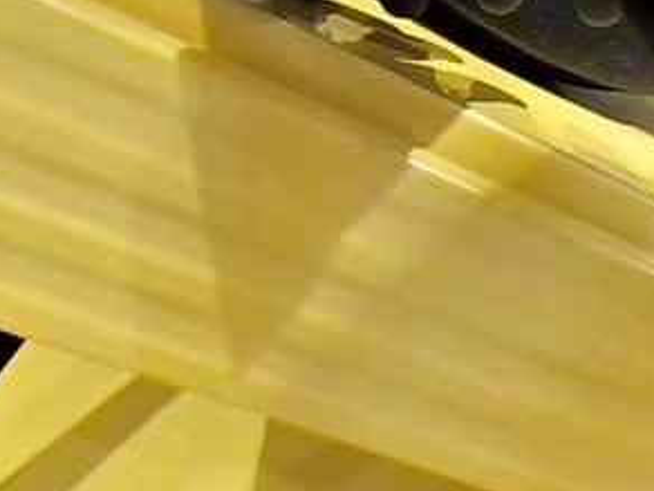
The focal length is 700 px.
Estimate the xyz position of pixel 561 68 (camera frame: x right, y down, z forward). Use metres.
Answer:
(0.066, -0.050, 0.188)

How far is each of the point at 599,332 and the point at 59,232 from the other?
8.6 centimetres

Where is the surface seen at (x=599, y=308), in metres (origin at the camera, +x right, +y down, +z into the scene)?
(0.045, 0.010, 0.111)

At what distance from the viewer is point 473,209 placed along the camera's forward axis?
0.11 m

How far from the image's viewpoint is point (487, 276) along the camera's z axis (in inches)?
4.33

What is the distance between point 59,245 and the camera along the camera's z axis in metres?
0.11

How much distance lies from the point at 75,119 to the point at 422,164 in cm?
5.0

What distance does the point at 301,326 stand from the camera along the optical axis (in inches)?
4.56

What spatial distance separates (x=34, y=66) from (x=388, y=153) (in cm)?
5.0

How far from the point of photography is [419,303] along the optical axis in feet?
0.37

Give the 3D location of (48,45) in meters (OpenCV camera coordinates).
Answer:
(-0.037, -0.027, 0.099)

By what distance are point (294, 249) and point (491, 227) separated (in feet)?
0.10

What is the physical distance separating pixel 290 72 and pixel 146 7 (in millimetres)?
22

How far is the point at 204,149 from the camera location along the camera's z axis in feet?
0.34

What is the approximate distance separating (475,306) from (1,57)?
7.7 cm

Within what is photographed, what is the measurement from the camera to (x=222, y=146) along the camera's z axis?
105 millimetres

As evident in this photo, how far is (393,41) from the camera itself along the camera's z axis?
130 millimetres

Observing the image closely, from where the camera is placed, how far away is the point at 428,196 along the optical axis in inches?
4.14
